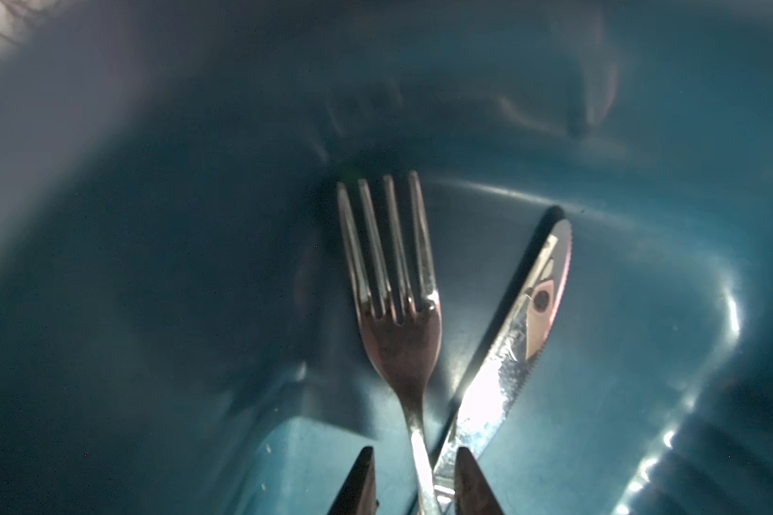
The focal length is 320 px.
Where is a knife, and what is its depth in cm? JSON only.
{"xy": [519, 342], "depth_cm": 9.2}
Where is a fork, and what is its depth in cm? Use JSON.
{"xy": [403, 340], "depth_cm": 8.6}
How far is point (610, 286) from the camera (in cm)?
9.1
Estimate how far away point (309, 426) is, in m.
0.098
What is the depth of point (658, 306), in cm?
9.5
